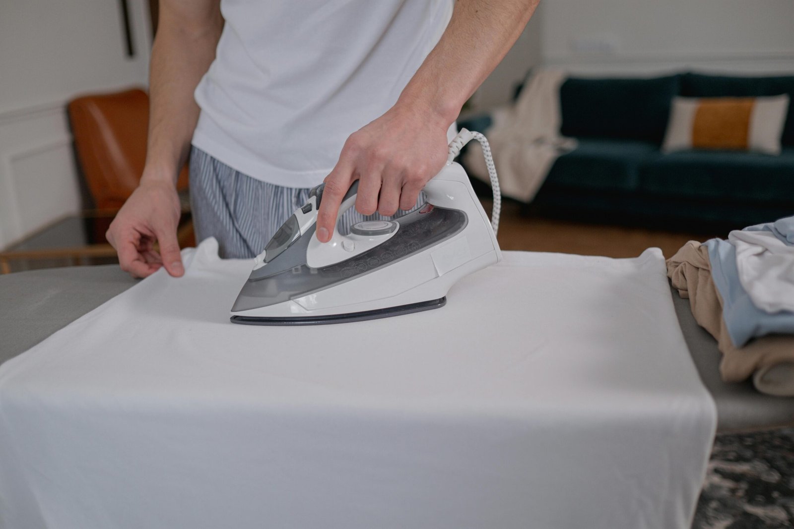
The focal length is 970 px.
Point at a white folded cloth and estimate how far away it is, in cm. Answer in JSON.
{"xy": [525, 139], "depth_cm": 442.1}
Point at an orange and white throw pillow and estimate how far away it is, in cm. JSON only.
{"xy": [726, 123], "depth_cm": 400.7}
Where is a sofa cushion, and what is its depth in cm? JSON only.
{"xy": [617, 107], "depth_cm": 442.7}
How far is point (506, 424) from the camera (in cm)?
176.8
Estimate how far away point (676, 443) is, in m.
1.755
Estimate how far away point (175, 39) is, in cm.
220.4
